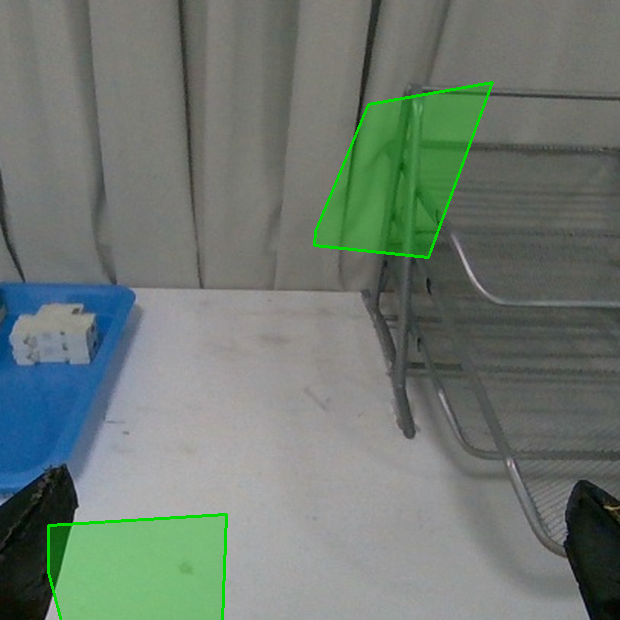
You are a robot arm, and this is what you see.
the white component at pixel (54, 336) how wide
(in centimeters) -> 8.0 cm
